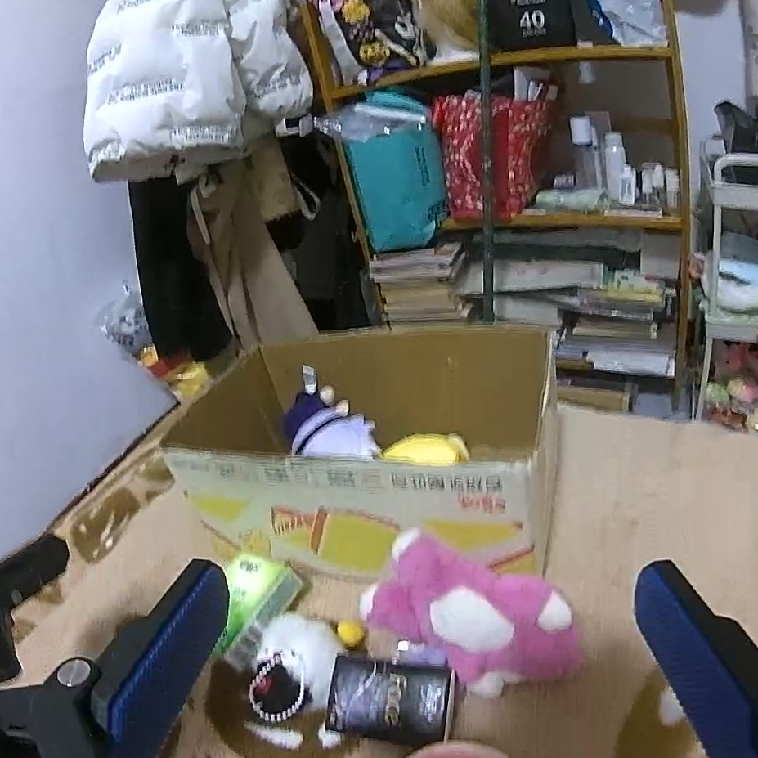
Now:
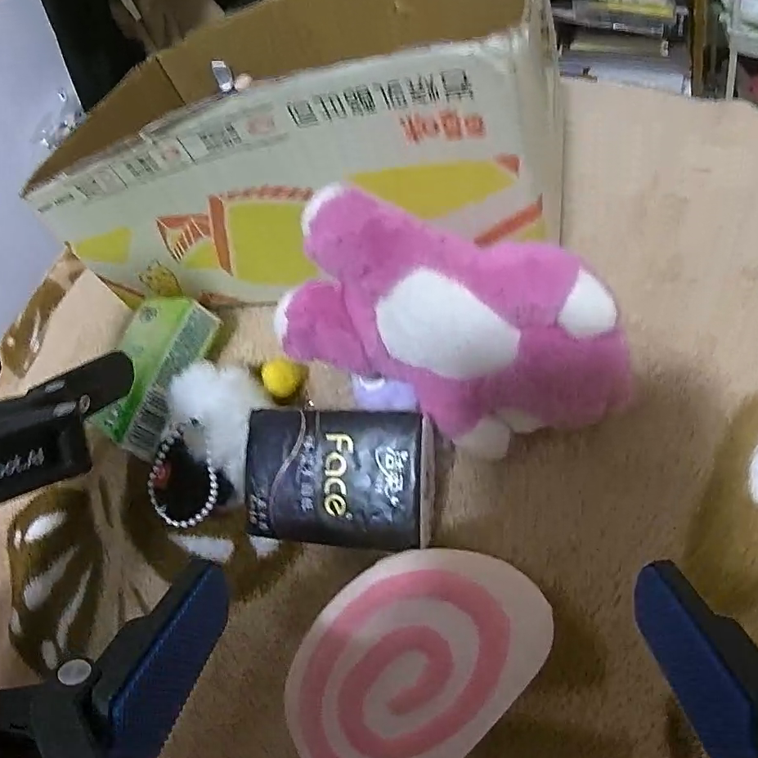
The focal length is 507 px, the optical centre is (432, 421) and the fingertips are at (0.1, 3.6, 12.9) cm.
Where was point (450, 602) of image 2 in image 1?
out of view
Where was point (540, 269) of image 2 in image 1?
[529, 592]
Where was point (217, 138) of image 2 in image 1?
[339, 479]
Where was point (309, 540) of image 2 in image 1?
[368, 737]
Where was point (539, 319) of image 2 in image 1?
[526, 621]
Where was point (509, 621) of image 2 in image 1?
out of view
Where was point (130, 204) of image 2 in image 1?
[255, 490]
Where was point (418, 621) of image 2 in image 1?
out of view
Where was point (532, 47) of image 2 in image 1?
[540, 463]
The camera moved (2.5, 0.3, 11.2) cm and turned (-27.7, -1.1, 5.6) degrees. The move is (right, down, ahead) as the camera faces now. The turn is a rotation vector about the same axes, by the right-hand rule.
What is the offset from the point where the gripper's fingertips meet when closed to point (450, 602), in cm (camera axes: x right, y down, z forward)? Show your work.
Same point in image 1: out of view, so can't triangulate
Estimated depth ~ 11.6 cm
Right of the camera ~ 0.4 cm
Down from the camera ~ 4.3 cm
From the fingertips = (right, down, depth) - fingertips = (0.4, 4.3, 11.6) - (0.1, 3.6, 12.9) = (0.3, 0.7, -1.3) cm
Would closing now pinch that exact spot? yes
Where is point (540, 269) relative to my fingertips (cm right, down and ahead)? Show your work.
Same point in image 1: (529, 592)
Lens distortion: too large to triangulate
Estimated depth ~ 13.9 cm
Right of the camera ~ 3.1 cm
Down from the camera ~ -4.4 cm
From the fingertips = (right, down, depth) - fingertips = (3.1, -4.4, 13.9) - (0.1, 3.6, 12.9) = (3.0, -8.0, 1.0) cm
Would closing now pinch that exact spot? no
